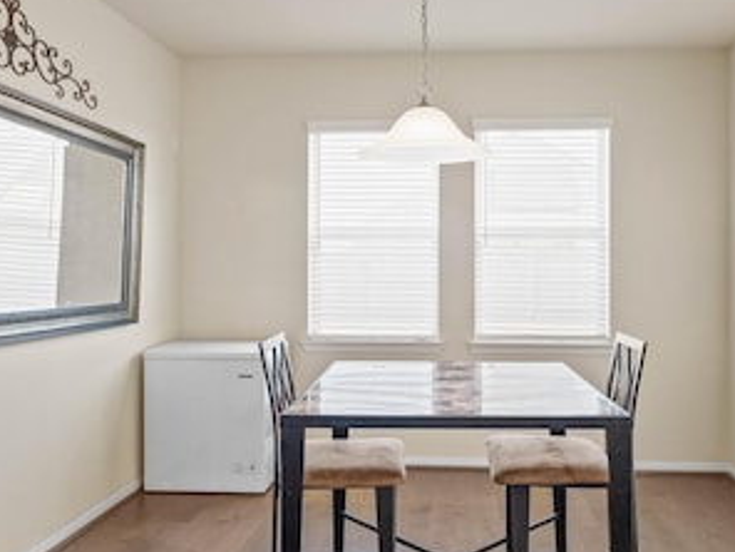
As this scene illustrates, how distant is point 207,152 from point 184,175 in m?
0.21

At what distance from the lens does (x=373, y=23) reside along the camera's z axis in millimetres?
4088

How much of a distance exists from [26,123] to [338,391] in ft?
5.87

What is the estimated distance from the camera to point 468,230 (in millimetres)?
4626

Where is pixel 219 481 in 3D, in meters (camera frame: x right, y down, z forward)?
(-0.80, 1.13, 4.26)

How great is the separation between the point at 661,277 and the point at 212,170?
2.92 metres

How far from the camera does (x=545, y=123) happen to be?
14.9 feet

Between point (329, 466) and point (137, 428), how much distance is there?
220 cm

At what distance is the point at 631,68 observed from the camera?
176 inches

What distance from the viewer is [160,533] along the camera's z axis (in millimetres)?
3710

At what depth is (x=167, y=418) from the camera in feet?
14.1

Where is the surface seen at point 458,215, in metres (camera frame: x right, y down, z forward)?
(0.58, -0.38, 4.64)

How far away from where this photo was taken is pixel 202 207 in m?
4.90

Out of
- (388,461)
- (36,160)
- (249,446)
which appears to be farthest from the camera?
(249,446)

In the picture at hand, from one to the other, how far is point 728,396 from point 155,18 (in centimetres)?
401

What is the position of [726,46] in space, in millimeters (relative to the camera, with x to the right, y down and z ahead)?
(2186, -1397, 4345)

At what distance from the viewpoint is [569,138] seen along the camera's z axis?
4555 millimetres

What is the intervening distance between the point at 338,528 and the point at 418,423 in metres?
1.11

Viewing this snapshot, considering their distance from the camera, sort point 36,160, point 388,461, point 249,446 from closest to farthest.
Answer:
1. point 388,461
2. point 36,160
3. point 249,446

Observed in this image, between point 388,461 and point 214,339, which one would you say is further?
point 214,339

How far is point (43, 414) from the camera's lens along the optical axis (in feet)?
11.2
